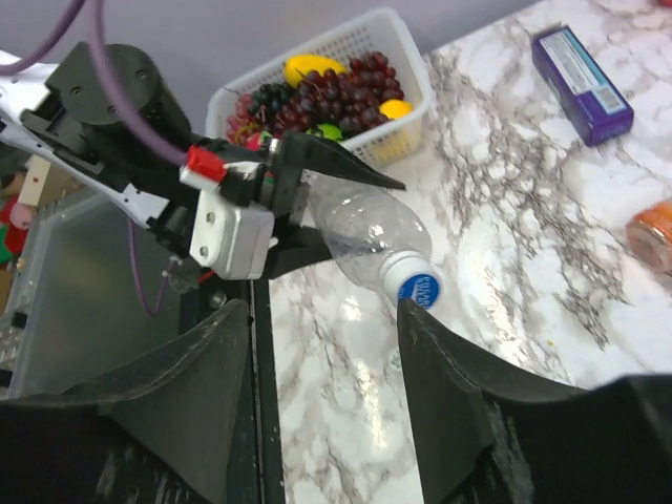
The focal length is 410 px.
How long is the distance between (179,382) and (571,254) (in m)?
0.490

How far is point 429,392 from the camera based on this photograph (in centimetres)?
9.5

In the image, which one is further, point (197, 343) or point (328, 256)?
point (328, 256)

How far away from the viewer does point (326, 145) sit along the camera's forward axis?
284 mm

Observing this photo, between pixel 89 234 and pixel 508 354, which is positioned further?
pixel 89 234

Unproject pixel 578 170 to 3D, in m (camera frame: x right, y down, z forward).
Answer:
(0.300, -0.105, 0.512)

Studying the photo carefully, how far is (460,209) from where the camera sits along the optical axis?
0.552m

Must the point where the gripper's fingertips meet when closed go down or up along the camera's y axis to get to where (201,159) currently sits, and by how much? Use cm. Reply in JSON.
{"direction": "up", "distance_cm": 6.8}

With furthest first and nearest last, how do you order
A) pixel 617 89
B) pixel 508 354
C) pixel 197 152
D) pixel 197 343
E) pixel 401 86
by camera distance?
pixel 401 86 > pixel 617 89 > pixel 508 354 > pixel 197 152 > pixel 197 343

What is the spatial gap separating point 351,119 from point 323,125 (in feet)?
0.170

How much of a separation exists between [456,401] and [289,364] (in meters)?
0.497

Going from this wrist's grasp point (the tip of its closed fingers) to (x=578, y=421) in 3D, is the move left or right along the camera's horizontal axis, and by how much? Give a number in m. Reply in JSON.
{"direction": "right", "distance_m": 0.031}

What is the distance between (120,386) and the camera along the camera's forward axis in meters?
0.074

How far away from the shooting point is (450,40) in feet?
2.416

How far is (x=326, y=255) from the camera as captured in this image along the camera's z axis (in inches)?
12.97

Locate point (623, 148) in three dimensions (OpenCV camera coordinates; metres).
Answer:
(0.351, -0.130, 0.502)

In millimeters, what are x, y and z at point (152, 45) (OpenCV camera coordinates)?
(-307, -344, 673)

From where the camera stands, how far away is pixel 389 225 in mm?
258

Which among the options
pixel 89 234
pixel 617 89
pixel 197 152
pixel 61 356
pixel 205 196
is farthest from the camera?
pixel 89 234

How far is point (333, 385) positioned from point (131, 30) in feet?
2.052

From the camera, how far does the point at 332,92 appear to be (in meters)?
0.585

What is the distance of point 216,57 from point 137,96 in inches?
21.30

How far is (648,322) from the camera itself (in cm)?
41.1

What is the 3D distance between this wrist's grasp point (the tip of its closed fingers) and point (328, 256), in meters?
0.184

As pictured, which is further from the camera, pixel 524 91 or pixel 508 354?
pixel 524 91

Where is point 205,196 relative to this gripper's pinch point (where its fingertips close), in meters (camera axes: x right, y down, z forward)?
(-0.070, -0.052, 0.086)

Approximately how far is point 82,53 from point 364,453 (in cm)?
44.5
